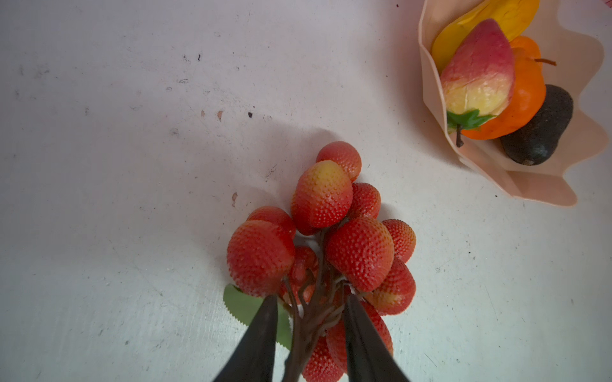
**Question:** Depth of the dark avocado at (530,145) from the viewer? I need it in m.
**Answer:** 0.215

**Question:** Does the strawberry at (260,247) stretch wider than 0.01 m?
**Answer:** Yes.

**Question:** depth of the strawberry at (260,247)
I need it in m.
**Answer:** 0.107

